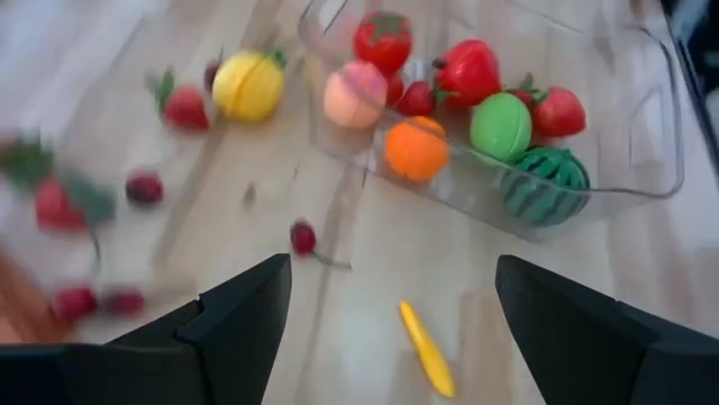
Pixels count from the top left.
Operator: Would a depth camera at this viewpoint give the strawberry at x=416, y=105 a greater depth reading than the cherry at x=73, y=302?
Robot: yes
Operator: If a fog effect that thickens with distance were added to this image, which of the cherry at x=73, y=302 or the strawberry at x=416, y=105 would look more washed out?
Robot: the strawberry
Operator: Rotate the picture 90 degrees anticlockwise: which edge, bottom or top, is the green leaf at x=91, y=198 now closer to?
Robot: bottom
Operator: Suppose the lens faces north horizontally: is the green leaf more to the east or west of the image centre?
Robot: west
